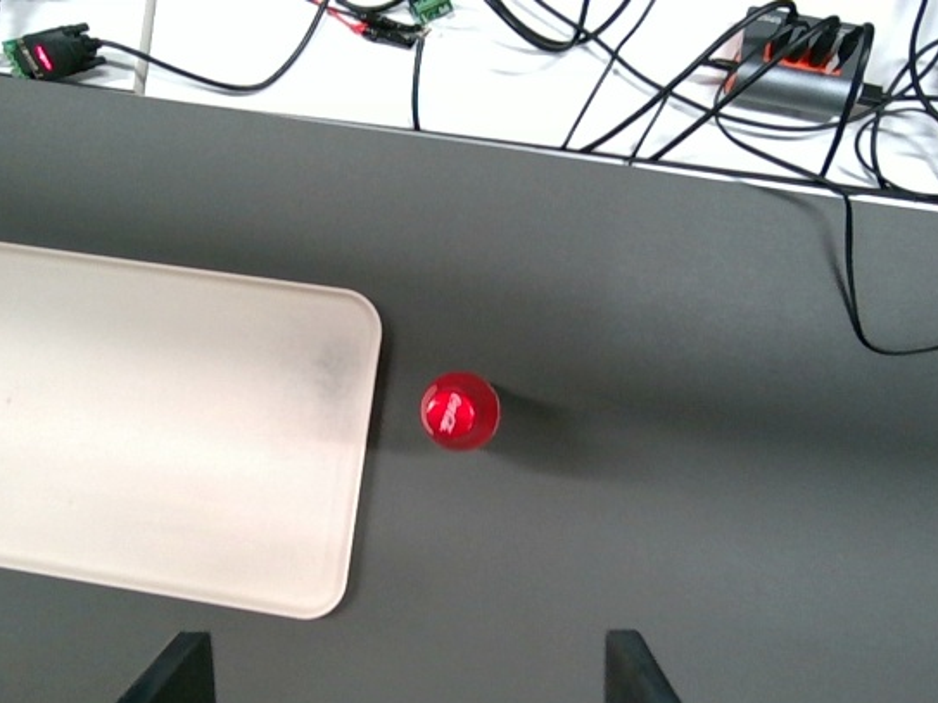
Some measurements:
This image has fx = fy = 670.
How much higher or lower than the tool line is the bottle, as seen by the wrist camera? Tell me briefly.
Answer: A correction of 3.0 cm up.
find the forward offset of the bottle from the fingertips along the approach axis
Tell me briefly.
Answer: Around 20.6 cm forward.
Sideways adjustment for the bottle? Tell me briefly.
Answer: Close to 1.8 cm to the right.
